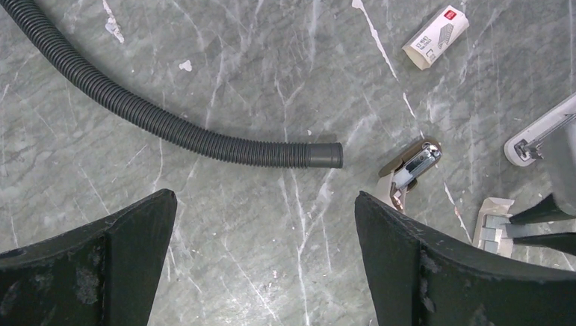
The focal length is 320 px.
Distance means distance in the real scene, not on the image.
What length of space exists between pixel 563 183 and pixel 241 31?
27.1 cm

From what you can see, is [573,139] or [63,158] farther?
[63,158]

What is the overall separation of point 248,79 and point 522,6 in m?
0.28

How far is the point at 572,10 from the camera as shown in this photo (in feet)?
1.07

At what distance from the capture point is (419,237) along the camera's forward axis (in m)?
0.09

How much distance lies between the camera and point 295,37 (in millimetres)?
313

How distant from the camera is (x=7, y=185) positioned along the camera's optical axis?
1.006 ft

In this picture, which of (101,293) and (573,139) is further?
(573,139)

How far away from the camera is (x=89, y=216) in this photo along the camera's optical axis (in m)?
0.31

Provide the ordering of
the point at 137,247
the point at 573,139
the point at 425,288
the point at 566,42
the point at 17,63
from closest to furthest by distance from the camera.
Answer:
the point at 425,288
the point at 137,247
the point at 573,139
the point at 17,63
the point at 566,42

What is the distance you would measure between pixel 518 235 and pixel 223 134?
0.914ft

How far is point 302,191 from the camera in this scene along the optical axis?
32.2cm

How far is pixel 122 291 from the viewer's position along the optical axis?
0.321ft

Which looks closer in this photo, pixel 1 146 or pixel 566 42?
pixel 1 146

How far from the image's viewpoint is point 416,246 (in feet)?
0.28

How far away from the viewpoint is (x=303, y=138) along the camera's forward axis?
1.048 ft

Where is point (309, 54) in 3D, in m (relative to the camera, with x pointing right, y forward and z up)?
(0.021, 0.315, 0.106)

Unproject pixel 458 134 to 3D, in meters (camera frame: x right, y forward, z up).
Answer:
(0.170, 0.327, 0.028)

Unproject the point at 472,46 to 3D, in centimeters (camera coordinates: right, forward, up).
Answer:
(18.3, 32.3, 11.6)

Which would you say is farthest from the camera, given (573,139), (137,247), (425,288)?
(573,139)

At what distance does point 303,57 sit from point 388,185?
14.6 cm

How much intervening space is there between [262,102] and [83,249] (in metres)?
0.25
